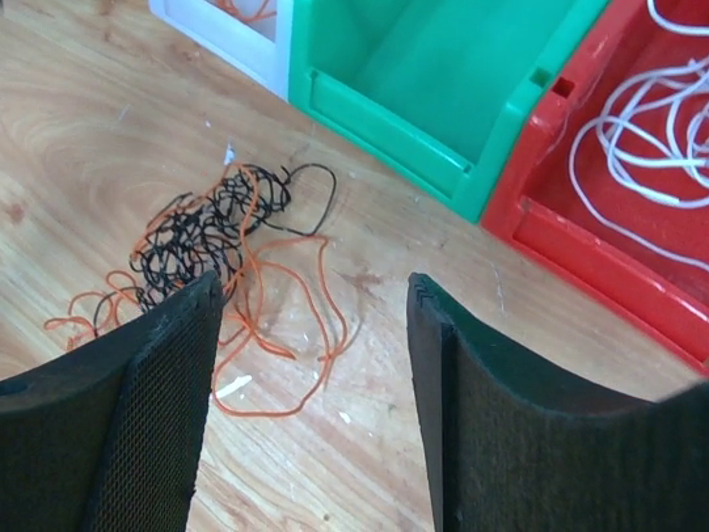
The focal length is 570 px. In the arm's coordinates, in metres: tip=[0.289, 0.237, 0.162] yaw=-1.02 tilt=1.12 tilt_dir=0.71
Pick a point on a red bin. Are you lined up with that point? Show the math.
Red bin: pixel (600, 267)
Going straight down, the gripper lands at: (420, 317)
Error right in the picture ≈ 0.083 m
Error up in the picture ≈ 0.016 m
Picture right, in the arm's axes = (cos(yaw), sin(yaw)) = (cos(-1.02), sin(-1.02)) = (0.523, -0.852)
Picture up, in the arm's axes = (-sin(yaw), cos(yaw)) = (0.852, 0.523)
Move = error right · picture right + error up · picture up = 0.083 · (0.523, -0.852) + 0.016 · (0.852, 0.523) = (0.057, -0.062) m
Target = tip + move = (0.289, 0.237) + (0.057, -0.062) = (0.346, 0.175) m
Distance to move = √(0.057² + (-0.062)²) = 0.084 m
Lined up (within 0.02 m)? 0.084 ≥ 0.02, so no
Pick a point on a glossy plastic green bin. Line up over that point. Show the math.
Glossy plastic green bin: pixel (378, 138)
Going straight down, the gripper lands at: (420, 317)
Error right in the picture ≈ -0.011 m
Error up in the picture ≈ 0.085 m
Picture right, in the arm's axes = (cos(yaw), sin(yaw)) = (cos(-1.02), sin(-1.02)) = (0.523, -0.852)
Picture up, in the arm's axes = (-sin(yaw), cos(yaw)) = (0.852, 0.523)
Move = error right · picture right + error up · picture up = -0.011 · (0.523, -0.852) + 0.085 · (0.852, 0.523) = (0.067, 0.054) m
Target = tip + move = (0.289, 0.237) + (0.067, 0.054) = (0.356, 0.291) m
Distance to move = √(0.067² + 0.054²) = 0.086 m
Lined up before moving (within 0.02 m)? 0.086 ≥ 0.02, so no
